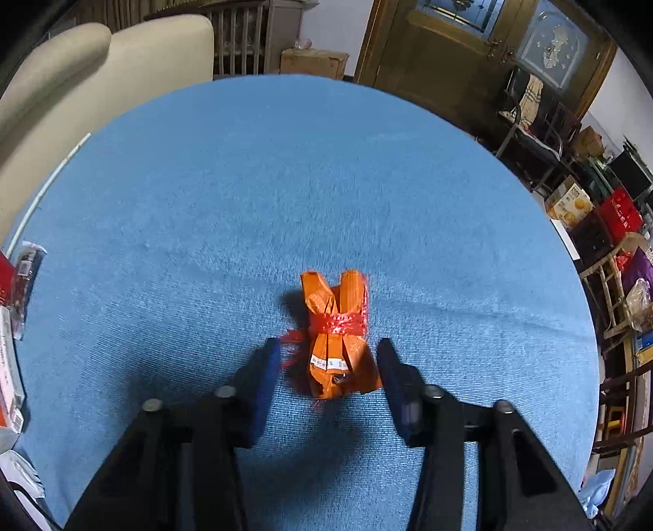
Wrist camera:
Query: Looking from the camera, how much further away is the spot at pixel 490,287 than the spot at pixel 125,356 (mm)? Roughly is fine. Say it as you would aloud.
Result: Sixty-eight millimetres.
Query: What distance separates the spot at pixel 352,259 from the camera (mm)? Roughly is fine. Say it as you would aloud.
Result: One hundred seventy-four millimetres.
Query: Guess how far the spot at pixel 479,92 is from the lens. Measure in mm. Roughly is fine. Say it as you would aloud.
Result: One thousand four hundred sixty-one millimetres.
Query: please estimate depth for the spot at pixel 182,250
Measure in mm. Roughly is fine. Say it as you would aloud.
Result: One hundred fifty-seven millimetres.
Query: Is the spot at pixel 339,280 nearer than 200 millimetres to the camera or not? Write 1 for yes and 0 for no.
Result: 1
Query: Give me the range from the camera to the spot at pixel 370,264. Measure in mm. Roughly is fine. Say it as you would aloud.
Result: One hundred seventy-five millimetres.
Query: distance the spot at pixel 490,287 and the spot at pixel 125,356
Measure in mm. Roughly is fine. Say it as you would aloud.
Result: Two hundred eighty-three millimetres.
